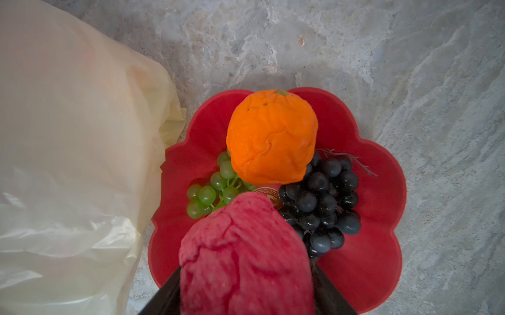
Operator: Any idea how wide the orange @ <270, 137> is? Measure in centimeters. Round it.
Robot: Somewhere near 7 centimeters.
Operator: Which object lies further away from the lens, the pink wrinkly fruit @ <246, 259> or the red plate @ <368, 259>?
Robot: The red plate is further.
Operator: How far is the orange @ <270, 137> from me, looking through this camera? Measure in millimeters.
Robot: Somewhere near 117 millimeters.
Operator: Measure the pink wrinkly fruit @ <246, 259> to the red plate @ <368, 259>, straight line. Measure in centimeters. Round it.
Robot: Approximately 18 centimeters.
